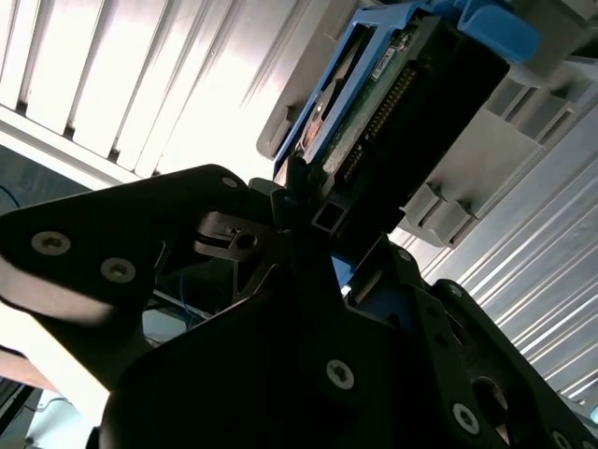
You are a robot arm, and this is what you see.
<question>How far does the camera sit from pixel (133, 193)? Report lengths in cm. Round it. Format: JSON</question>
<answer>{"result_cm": 9}</answer>
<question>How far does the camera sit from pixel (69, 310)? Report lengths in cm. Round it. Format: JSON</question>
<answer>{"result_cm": 7}</answer>
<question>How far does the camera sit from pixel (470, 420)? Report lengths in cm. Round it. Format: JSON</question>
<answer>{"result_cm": 7}</answer>
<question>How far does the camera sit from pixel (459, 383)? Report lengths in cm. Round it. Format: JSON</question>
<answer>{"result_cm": 8}</answer>
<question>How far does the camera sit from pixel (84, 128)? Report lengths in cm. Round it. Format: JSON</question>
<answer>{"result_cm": 31}</answer>
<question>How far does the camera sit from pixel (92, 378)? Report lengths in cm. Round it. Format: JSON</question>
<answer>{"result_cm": 6}</answer>
